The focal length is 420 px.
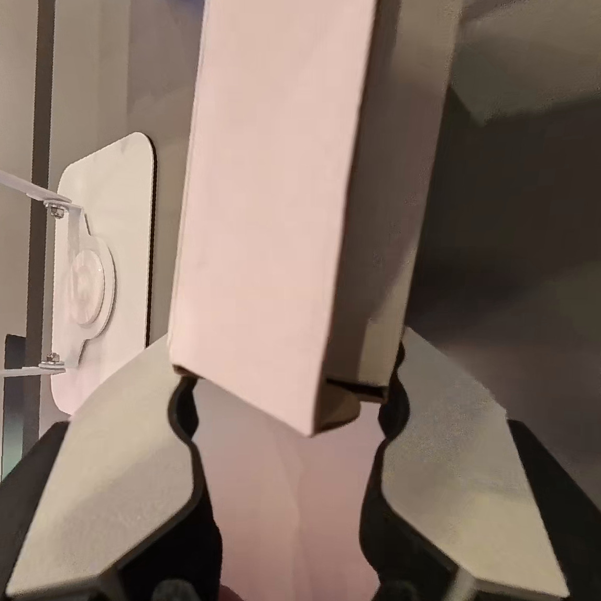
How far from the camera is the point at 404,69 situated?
9.0 centimetres

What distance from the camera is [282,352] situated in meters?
0.08

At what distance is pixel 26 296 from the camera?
0.47 m

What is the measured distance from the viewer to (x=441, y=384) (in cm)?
9.8

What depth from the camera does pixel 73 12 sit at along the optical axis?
1.408 ft

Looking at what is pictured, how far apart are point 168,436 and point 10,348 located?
528mm

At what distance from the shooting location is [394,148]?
90 millimetres

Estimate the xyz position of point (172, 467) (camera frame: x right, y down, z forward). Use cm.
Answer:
(-2.4, 3.2, 7.3)

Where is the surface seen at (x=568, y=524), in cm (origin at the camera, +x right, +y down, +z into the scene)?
(4.3, 3.7, 6.4)

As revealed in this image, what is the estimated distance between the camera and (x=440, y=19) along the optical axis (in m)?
0.09

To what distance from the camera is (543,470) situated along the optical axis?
2.93 inches

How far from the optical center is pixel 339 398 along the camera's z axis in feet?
0.29

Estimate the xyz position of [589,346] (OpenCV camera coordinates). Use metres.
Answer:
(0.094, 0.018, 0.138)
